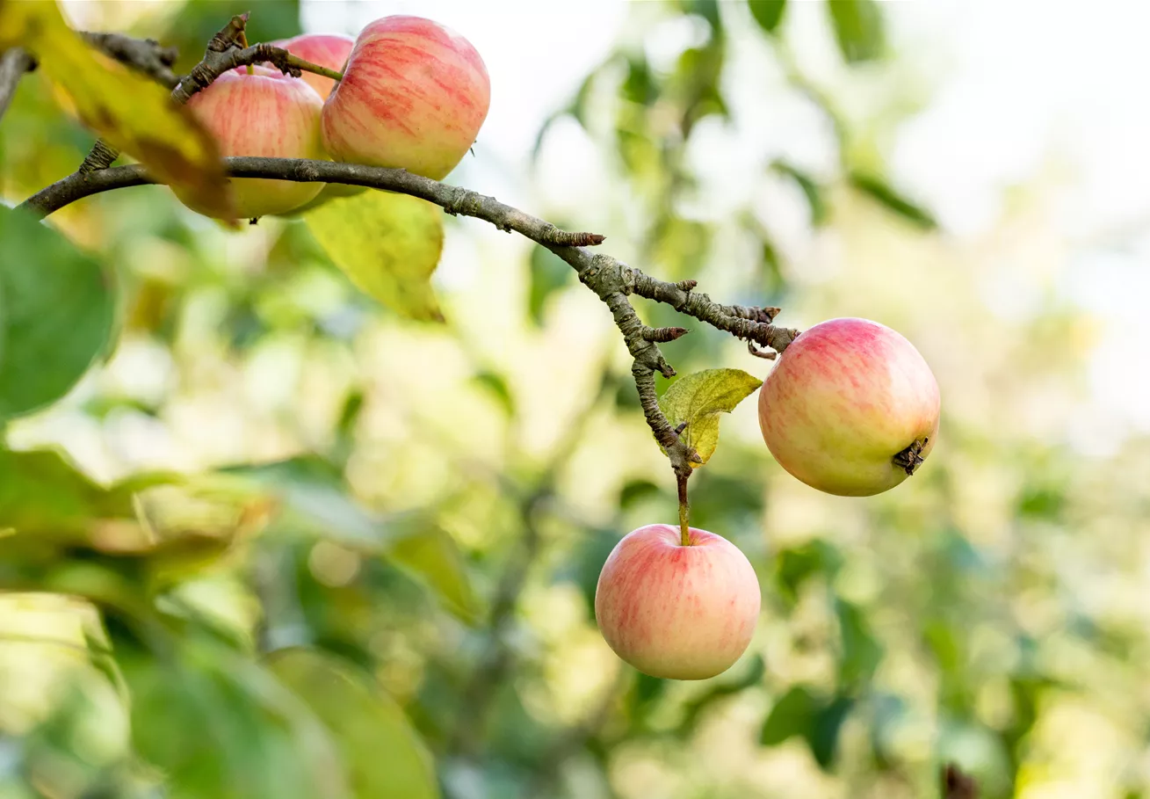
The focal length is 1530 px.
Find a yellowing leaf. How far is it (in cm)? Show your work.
Location: (384, 246)
Endpoints: (330, 200), (442, 315)
Apparent size = √((442 - 330)² + (315 - 200)²) = 161 px
Actual size ≈ 6.1 cm
Distance from the camera = focal length × actual size / apparent size = 1530 × 6.1 / 161 = 58.0 cm
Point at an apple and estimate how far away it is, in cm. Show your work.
Location: (849, 407)
Endpoints: (759, 402), (936, 413)
Apparent size = √((936 - 759)² + (413 - 402)²) = 177 px
Actual size ≈ 5.8 cm
Distance from the camera = focal length × actual size / apparent size = 1530 × 5.8 / 177 = 50.1 cm
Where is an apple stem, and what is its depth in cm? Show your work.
Location: (683, 512)
Endpoints: (681, 475), (685, 546)
Apparent size = √((685 - 681)² + (546 - 475)²) = 71 px
Actual size ≈ 2.4 cm
Distance from the camera = focal length × actual size / apparent size = 1530 × 2.4 / 71 = 51.7 cm
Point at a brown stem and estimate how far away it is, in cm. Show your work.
Location: (532, 229)
Endpoints: (44, 189), (780, 350)
Apparent size = √((780 - 44)² + (350 - 189)²) = 753 px
Actual size ≈ 23.6 cm
Distance from the camera = focal length × actual size / apparent size = 1530 × 23.6 / 753 = 48.0 cm
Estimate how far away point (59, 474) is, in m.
0.58
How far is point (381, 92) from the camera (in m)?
0.51
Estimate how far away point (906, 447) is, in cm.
50.6
